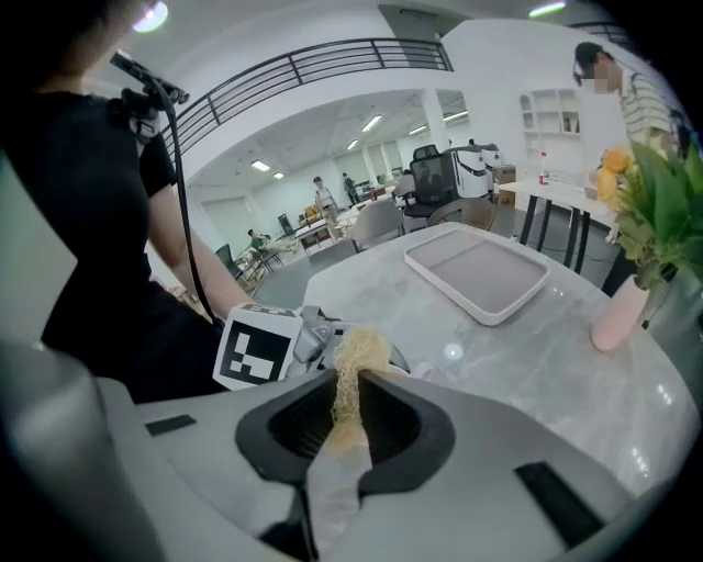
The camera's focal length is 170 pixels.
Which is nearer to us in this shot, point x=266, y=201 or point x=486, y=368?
Weighing point x=266, y=201 against point x=486, y=368 for camera distance, the nearer is point x=486, y=368.
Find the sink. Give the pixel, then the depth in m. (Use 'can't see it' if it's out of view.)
can't see it
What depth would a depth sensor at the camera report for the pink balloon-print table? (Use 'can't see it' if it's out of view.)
can't see it
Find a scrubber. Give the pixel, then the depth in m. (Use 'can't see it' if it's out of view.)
x=352, y=358, 0.11 m
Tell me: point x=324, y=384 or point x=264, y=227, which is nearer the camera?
In the depth comparison of point x=324, y=384 and point x=264, y=227, the closer one is point x=324, y=384.
